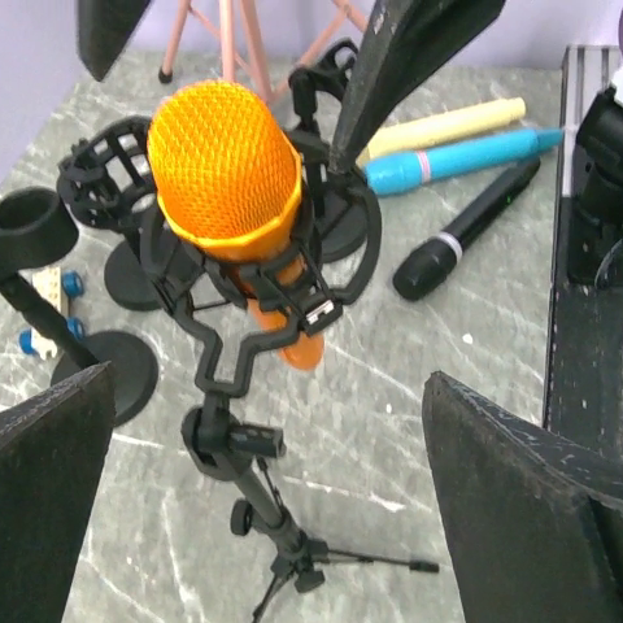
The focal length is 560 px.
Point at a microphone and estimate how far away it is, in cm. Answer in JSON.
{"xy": [225, 161], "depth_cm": 16.6}
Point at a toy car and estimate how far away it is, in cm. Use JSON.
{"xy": [56, 284], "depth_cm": 61.6}
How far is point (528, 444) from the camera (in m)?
0.093
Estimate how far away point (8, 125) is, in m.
0.761
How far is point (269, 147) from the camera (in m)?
0.171
